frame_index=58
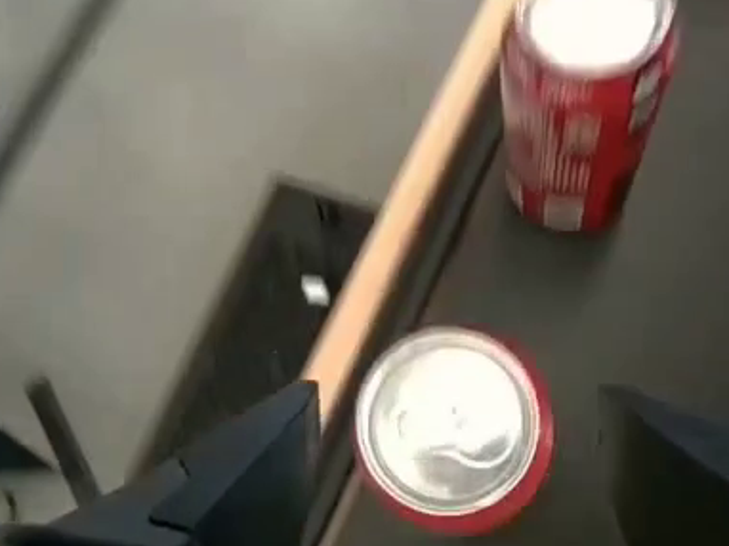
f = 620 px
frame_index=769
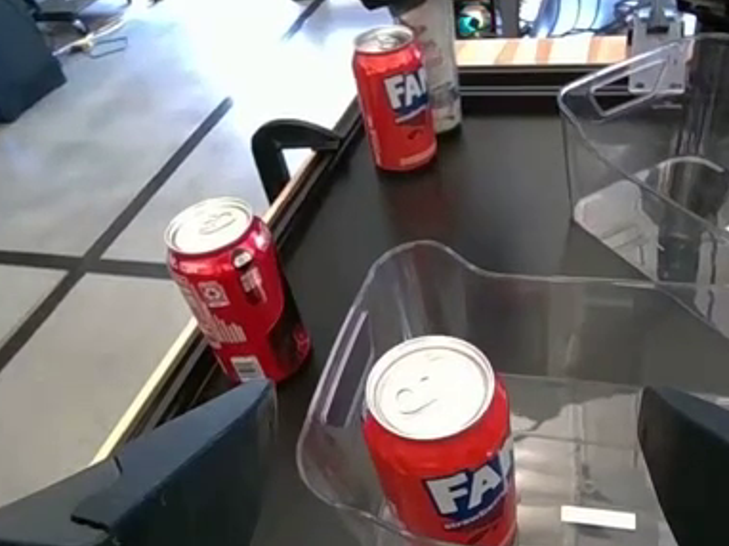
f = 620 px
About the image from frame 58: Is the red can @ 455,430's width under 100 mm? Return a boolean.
True

